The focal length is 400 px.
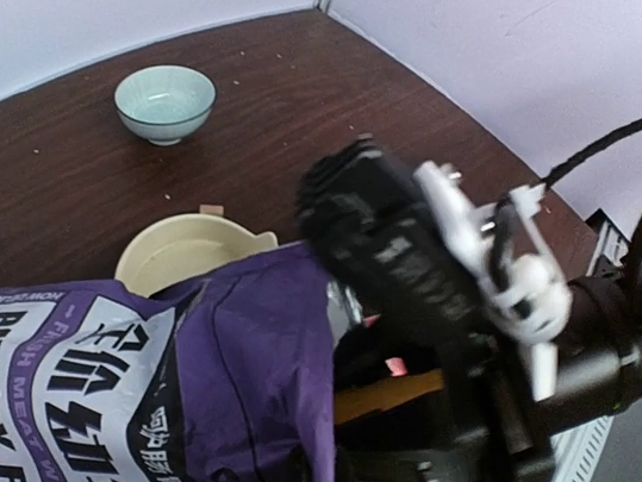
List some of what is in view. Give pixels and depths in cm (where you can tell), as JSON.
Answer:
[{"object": "cream bowl", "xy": [179, 254], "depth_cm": 31.8}, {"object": "bag", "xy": [101, 399]}]

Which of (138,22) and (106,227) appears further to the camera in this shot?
(138,22)

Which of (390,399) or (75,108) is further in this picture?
(75,108)

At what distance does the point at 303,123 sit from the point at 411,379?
1.409ft

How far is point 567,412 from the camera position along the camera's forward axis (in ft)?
0.372

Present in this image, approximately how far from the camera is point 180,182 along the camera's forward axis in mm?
402

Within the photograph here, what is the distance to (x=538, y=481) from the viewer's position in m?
0.093

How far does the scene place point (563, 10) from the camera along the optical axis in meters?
0.490

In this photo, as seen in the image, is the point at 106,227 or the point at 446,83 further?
the point at 446,83

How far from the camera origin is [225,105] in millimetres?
490

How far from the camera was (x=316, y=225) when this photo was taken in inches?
3.31

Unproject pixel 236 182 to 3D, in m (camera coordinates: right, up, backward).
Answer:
(-0.090, 0.063, -0.422)

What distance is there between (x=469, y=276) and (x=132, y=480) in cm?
15.4

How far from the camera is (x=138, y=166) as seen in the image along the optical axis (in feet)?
1.311

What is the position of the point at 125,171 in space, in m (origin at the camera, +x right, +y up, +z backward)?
(-0.208, 0.075, -0.391)

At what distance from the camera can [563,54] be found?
0.529 meters

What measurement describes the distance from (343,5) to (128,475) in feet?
2.915

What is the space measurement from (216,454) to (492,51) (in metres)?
0.724
